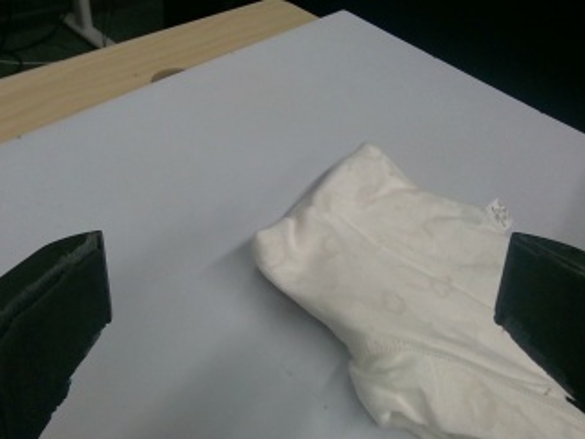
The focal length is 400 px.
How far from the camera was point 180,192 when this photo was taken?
0.803 ft

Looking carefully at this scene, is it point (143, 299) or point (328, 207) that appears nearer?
point (143, 299)

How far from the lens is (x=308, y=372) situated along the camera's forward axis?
0.192 metres

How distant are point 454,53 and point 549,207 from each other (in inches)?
13.20

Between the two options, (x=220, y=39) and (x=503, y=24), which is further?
(x=503, y=24)

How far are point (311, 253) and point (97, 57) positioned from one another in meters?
0.290

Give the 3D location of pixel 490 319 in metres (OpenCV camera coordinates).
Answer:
(0.103, 0.052, 0.214)

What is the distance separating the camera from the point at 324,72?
1.240 feet

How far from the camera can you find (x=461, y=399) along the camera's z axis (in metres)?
0.172

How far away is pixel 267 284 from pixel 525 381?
0.130m

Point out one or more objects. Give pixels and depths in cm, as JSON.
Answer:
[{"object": "cloth", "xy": [419, 302], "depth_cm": 21.1}]

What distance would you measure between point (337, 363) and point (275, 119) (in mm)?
193

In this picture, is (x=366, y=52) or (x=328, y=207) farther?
(x=366, y=52)

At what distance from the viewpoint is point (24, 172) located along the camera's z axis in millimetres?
227

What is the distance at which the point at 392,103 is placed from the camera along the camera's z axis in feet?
1.203

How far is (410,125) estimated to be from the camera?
13.82 inches

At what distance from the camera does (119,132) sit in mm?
267

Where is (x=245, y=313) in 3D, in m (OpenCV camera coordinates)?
(-0.024, 0.048, 0.203)
